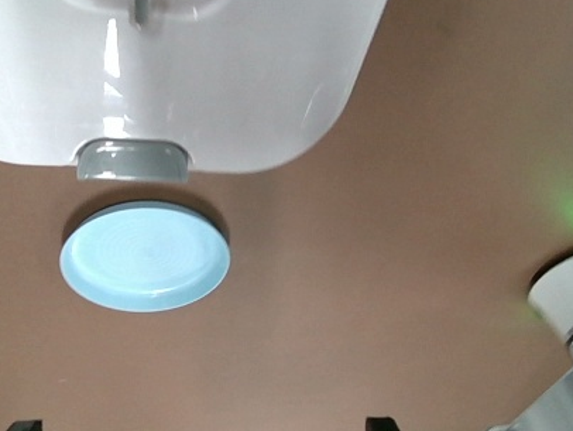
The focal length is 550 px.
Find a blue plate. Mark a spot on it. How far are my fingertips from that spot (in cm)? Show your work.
Where the fingertips would meet: pixel (205, 428), depth ≈ 16.4 cm
Blue plate: pixel (143, 256), depth ≈ 62.5 cm
Forward = object depth - fingertip depth = 62.5 - 16.4 = 46.1 cm
Right of the fingertips ≈ -10.1 cm
Down from the fingertips ≈ -2.9 cm
Total distance = sqrt(forward^2 + right^2 + down^2) = sqrt(46.1^2 + (-10.1)^2 + (-2.9)^2) = 47.3 cm
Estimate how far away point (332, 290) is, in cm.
72.7
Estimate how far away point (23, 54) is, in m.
0.259
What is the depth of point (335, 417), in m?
1.074
